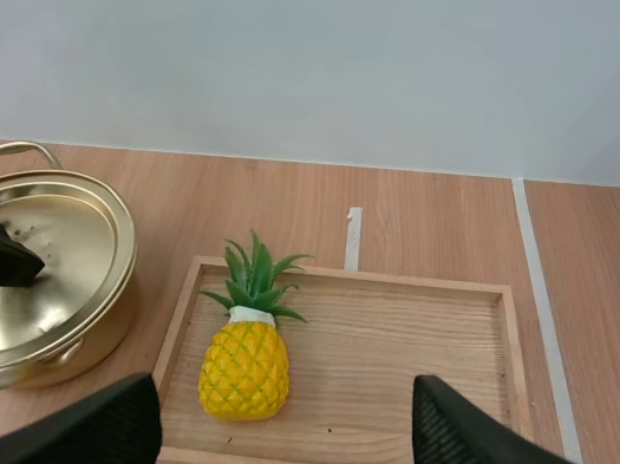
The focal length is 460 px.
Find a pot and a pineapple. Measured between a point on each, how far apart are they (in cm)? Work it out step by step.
Pot: at (39, 334), depth ≈ 28.1 cm
Pineapple: at (243, 385), depth ≈ 27.2 cm
Offset across the image ≈ 13.2 cm
Depth offset = 28.1 - 27.2 = 0.9 cm
Total distance = √(offset across the image² + depth offset²) = √(13.2² + 0.9²) = 13.2 cm
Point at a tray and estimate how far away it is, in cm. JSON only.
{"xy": [379, 331], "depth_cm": 35.6}
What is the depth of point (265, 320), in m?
0.307
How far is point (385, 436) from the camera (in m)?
0.310
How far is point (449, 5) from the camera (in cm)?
33.8
